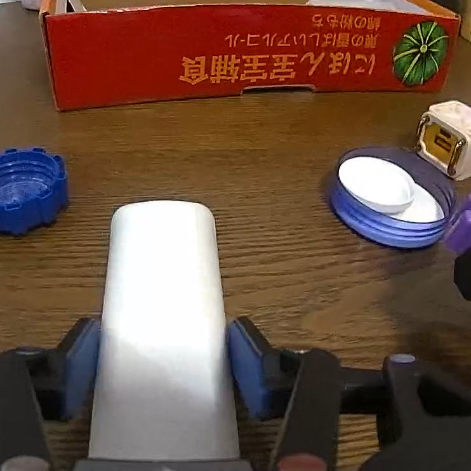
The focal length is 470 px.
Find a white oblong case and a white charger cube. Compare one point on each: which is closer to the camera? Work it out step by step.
White oblong case: at (162, 298), depth: about 15.3 cm
White charger cube: at (457, 139), depth: about 23.9 cm
Compare the depths: 15.3 < 23.9
Answer: white oblong case
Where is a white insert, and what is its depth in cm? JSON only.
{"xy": [390, 197], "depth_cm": 20.6}
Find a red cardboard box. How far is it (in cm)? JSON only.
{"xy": [244, 57], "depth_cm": 31.1}
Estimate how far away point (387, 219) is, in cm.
20.3
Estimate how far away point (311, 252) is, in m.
0.206
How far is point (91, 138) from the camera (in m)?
0.289
